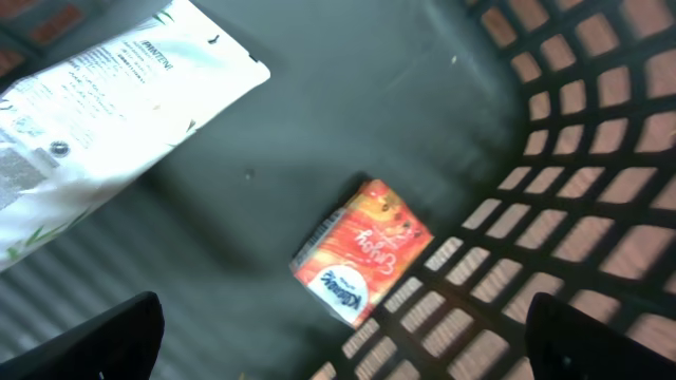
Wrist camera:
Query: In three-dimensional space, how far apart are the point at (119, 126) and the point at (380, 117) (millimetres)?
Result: 147 millimetres
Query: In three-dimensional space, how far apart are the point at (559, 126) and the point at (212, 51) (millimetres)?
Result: 207 millimetres
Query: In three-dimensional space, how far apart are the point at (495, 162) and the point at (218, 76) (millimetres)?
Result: 186 millimetres
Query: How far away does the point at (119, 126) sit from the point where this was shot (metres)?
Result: 0.162 metres
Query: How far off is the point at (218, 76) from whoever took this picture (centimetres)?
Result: 17.6 centimetres
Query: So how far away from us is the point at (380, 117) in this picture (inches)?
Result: 8.9 inches
